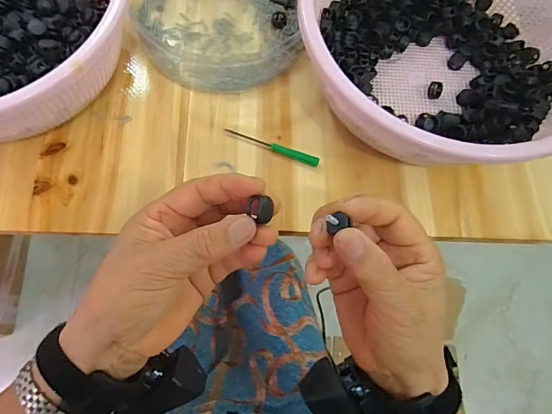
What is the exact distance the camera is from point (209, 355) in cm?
55.4

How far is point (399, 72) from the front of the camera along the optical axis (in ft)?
1.449

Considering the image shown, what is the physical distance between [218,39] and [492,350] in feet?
3.783

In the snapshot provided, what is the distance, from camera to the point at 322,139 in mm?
412

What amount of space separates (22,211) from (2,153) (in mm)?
67

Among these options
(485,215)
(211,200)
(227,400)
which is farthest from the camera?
(227,400)

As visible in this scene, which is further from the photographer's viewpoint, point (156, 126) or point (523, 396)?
point (523, 396)

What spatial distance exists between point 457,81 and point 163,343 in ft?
1.319

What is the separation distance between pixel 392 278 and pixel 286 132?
231 millimetres

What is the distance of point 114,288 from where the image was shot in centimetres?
21.9

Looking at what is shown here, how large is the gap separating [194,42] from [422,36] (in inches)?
10.03

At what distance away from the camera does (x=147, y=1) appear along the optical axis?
0.451 m

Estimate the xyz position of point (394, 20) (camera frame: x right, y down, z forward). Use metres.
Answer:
(0.128, -0.201, 0.432)

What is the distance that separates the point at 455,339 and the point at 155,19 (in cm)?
110.5

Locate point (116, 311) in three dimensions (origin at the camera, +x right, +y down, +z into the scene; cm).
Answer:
(-8.9, 5.8, 21.7)

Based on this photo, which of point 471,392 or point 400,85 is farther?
point 471,392

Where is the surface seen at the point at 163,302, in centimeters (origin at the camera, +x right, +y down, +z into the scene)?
(-6.5, 5.5, 22.7)

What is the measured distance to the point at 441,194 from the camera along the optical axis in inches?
15.96

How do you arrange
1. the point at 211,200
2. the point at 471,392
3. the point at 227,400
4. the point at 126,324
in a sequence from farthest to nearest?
1. the point at 471,392
2. the point at 227,400
3. the point at 211,200
4. the point at 126,324

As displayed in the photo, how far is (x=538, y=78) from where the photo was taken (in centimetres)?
41.2

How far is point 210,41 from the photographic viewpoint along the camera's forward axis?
437mm

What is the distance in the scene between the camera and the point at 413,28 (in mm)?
440

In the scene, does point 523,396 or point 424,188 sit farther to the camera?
point 523,396
